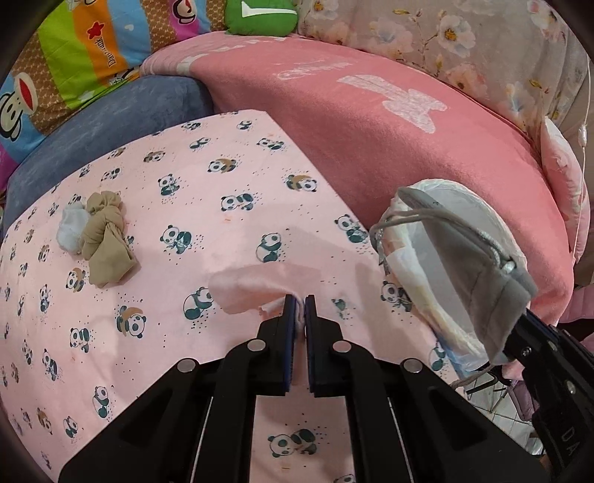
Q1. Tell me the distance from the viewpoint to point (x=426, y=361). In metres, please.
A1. It's about 0.162 meters away.

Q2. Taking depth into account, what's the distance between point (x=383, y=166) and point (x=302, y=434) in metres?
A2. Straight line: 0.380 meters.

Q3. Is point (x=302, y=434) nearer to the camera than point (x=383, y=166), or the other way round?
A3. Point (x=302, y=434) is closer to the camera.

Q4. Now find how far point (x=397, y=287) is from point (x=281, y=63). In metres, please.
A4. Around 0.520 meters, point to point.

